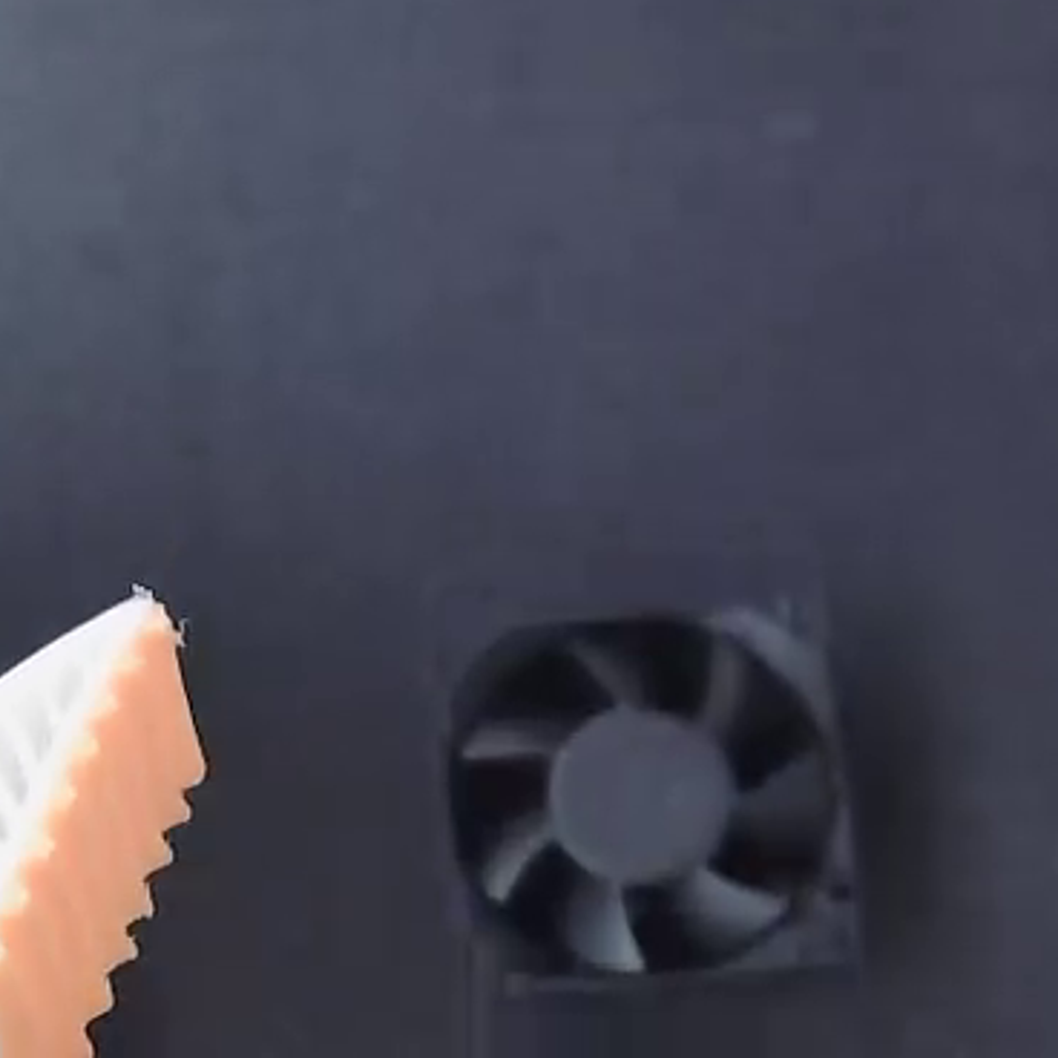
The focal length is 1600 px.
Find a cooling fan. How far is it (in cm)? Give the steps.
Location: (642, 794)
Endpoints: (456, 811), (841, 783)
Apparent size = sqrt((841 - 456)^2 + (811 - 783)^2) = 386 px
Actual size ≈ 9.0 cm
Distance from the camera = focal length * actual size / apparent size = 1600 * 9.0 / 386 = 37.3 cm
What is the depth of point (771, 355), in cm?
44.3
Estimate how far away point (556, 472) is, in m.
0.426
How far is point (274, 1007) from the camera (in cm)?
35.8
